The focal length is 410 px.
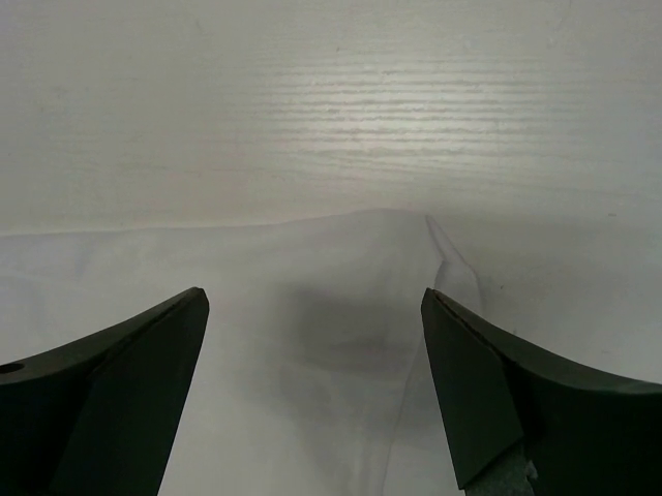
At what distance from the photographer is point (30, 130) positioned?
0.239 metres

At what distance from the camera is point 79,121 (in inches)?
9.07

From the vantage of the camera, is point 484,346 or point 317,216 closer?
point 484,346

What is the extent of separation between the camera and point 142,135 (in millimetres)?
223

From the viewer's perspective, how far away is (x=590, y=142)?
0.174 meters

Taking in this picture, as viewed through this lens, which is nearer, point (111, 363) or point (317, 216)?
point (111, 363)

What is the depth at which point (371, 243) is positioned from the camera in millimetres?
204

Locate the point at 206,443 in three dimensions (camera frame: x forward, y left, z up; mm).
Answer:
(249, 77, -117)

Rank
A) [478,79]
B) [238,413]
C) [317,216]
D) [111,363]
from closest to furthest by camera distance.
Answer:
[111,363] → [478,79] → [317,216] → [238,413]

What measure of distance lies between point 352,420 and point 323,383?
26 mm

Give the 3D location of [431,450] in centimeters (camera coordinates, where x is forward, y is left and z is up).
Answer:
(21.5, -5.4, -10.5)

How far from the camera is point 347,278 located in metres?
0.210

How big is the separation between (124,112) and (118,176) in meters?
0.036

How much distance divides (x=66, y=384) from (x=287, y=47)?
0.178 meters

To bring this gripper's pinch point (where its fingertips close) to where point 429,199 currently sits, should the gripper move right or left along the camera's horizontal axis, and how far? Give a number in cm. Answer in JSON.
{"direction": "right", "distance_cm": 5.3}

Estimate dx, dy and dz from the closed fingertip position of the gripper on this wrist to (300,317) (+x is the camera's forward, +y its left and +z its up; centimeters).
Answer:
(7.0, 1.0, -1.8)

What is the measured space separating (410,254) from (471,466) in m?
0.114

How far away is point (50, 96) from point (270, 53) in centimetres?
13.7

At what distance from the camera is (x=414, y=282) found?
0.664 ft

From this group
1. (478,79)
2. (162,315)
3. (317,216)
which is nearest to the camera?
(162,315)

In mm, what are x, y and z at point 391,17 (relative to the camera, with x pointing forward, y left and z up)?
(183, -27, 108)

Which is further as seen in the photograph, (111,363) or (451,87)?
(451,87)

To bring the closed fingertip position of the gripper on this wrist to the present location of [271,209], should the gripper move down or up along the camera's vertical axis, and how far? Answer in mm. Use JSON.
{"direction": "up", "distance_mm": 40}

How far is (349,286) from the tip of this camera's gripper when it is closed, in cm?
6.3

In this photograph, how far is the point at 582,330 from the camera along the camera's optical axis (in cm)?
18.8

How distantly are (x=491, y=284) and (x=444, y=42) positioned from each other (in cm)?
11.3

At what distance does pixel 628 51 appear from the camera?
165 millimetres
